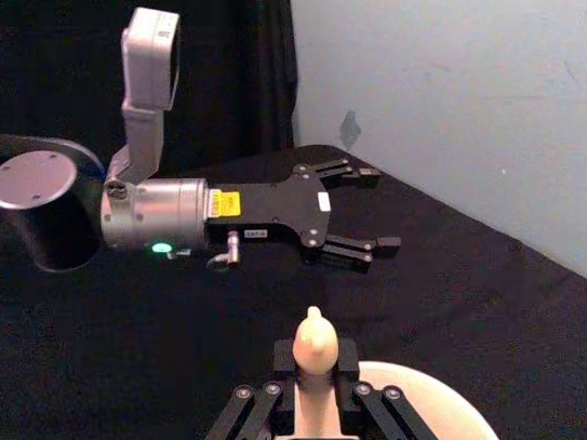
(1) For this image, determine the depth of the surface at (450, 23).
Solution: Around 52.6 centimeters.
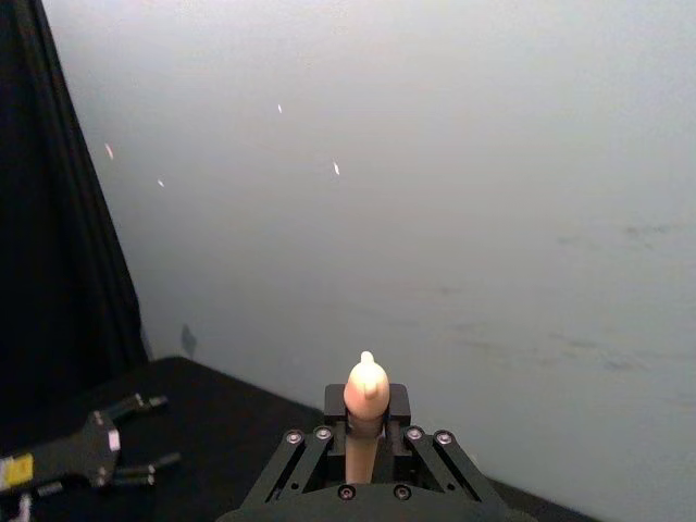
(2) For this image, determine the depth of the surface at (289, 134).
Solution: Around 54.2 centimeters.
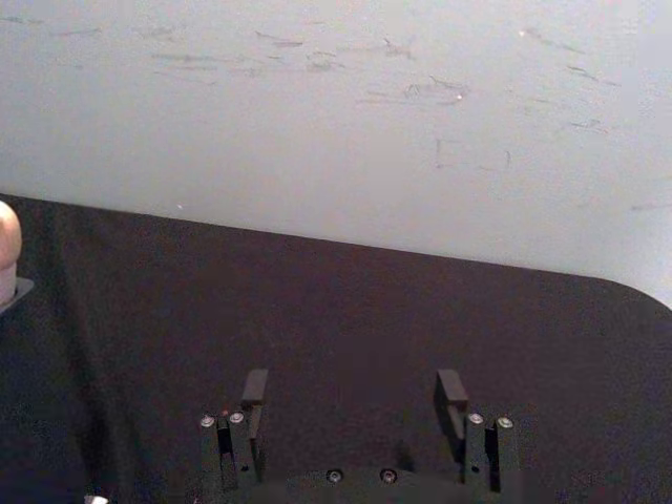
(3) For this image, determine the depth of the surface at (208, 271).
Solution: Around 36.2 centimeters.
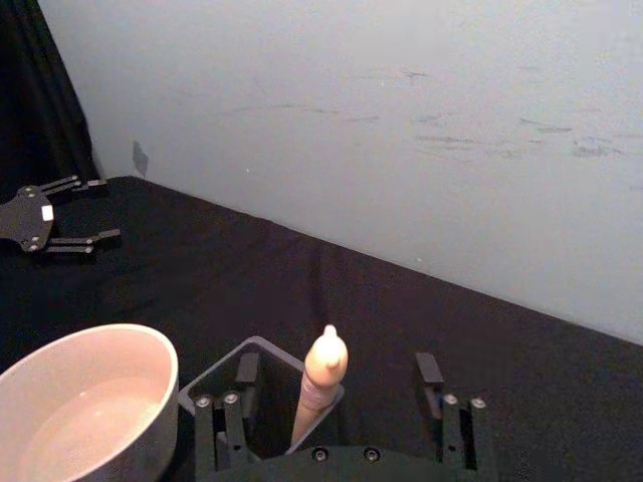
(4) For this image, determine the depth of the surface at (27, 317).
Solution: Around 44.6 centimeters.
